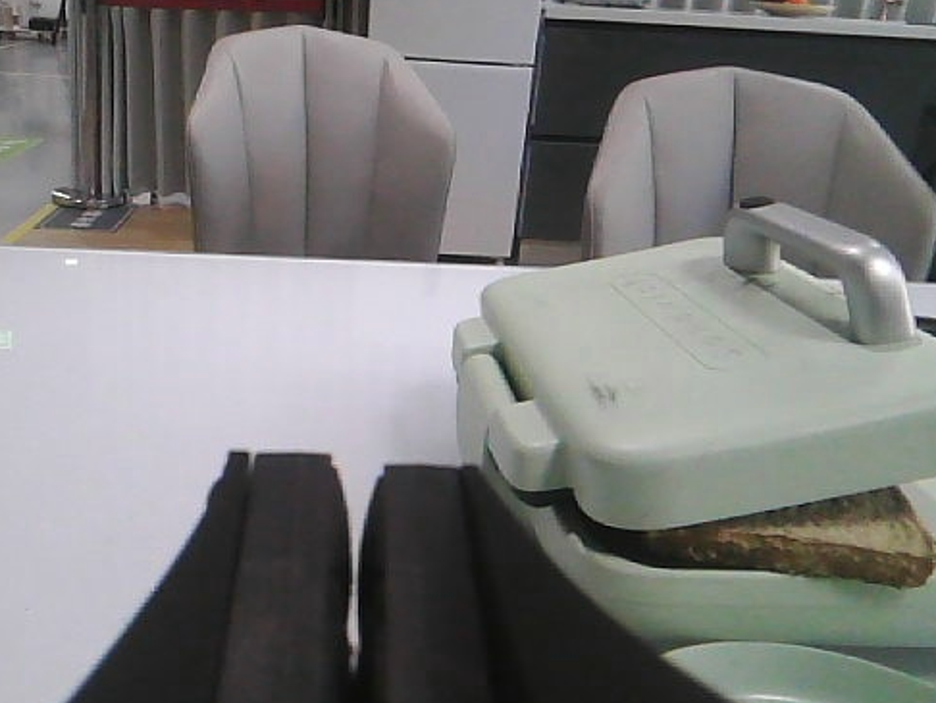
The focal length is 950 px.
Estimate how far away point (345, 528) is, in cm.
10.4
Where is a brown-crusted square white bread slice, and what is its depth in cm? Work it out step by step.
Position in the image: (861, 538)
Endpoints: (644, 537), (933, 537)
Size in the image = 933 - 644 = 289 px
True size ≈ 10.9 cm
Depth = focal length × true size / size in the image = 950 × 10.9 / 289 = 35.8 cm
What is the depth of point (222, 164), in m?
1.59
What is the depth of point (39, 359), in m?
0.66
